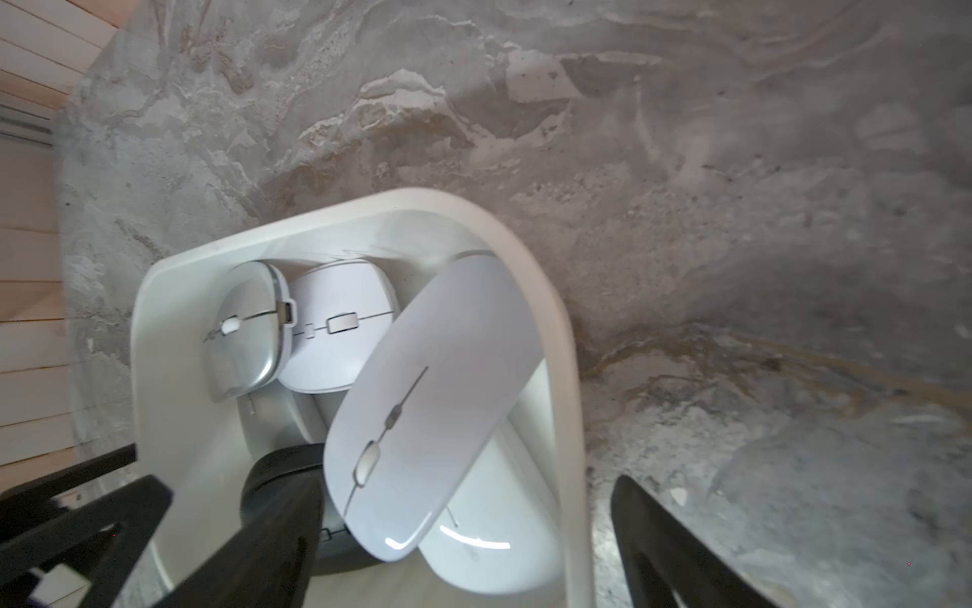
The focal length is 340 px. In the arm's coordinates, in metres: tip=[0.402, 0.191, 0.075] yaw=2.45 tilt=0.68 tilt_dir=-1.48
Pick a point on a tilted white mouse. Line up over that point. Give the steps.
Tilted white mouse: pixel (436, 400)
Spot straight below the gripper: (538, 423)
Error right in the picture ≈ -0.020 m
Error up in the picture ≈ 0.019 m
Picture right, in the arm's axes = (cos(yaw), sin(yaw)) = (cos(2.45), sin(2.45)) = (-0.770, 0.638)
Picture up, in the arm's axes = (-sin(yaw), cos(yaw)) = (-0.638, -0.770)
Move = error right · picture right + error up · picture up = -0.020 · (-0.770, 0.638) + 0.019 · (-0.638, -0.770) = (0.003, -0.027) m
Target = tip + move = (0.402, 0.191) + (0.003, -0.027) = (0.405, 0.164) m
Length of the move = √(0.003² + (-0.027)²) = 0.027 m
Already lined up (within 0.02 m)? 0.027 ≥ 0.02, so no
